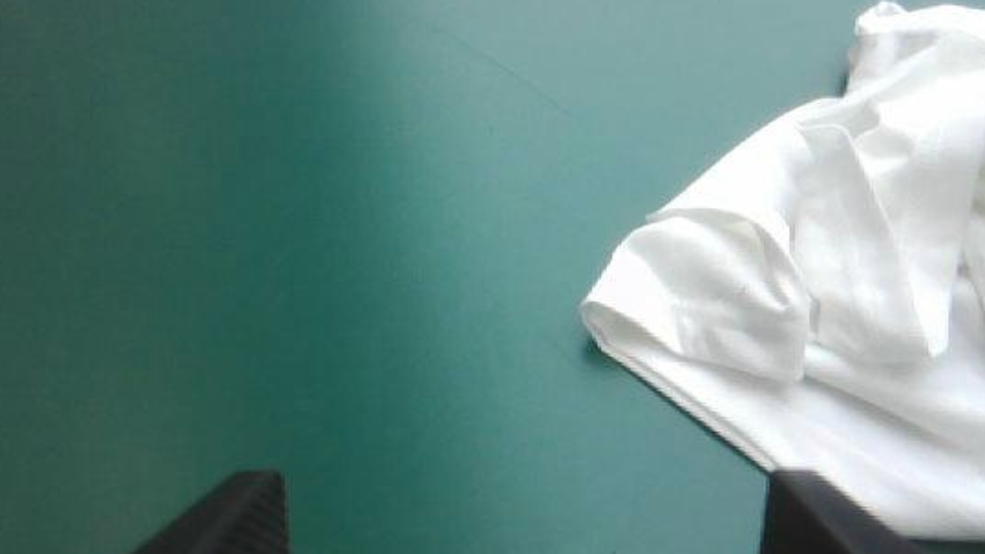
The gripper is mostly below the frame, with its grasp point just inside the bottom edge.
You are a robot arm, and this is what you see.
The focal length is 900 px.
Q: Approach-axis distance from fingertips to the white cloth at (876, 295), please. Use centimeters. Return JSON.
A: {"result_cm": 22.4}
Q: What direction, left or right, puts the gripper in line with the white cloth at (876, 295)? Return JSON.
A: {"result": "right"}
